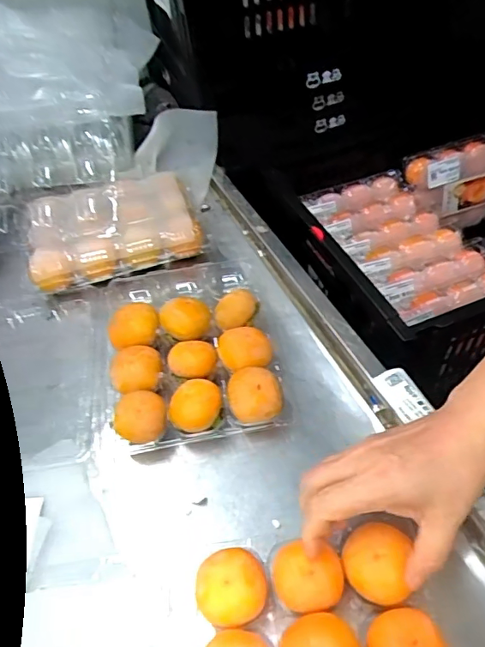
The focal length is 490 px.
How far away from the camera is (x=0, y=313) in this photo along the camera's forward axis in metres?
0.569

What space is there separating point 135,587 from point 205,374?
18.4 centimetres

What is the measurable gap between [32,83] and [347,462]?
65.0cm

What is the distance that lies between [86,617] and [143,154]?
561mm

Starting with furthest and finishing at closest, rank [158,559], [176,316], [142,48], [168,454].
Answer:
[142,48]
[176,316]
[168,454]
[158,559]

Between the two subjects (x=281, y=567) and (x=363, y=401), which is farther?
(x=363, y=401)

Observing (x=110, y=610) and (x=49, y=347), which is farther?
(x=49, y=347)

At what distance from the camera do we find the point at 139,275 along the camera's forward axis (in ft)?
1.907

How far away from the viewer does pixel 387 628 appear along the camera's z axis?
1.037 feet

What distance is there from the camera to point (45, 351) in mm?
537

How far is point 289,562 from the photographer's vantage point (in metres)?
0.344

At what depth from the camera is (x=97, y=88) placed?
641 millimetres

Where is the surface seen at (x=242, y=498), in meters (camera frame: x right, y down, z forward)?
(0.000, 0.147, 0.417)

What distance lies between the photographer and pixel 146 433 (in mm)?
431

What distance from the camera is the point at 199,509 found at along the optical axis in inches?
16.27

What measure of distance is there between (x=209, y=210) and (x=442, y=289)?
0.327m

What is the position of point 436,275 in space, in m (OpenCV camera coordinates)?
(0.258, -0.064, 0.658)

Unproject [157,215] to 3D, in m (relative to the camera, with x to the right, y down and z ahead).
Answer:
(-0.104, -0.131, 0.601)

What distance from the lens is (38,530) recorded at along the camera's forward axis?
394 mm

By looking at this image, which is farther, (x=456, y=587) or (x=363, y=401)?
(x=363, y=401)

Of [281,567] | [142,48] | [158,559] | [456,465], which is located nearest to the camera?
[456,465]

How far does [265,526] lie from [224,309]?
21.3cm

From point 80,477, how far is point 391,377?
290 mm
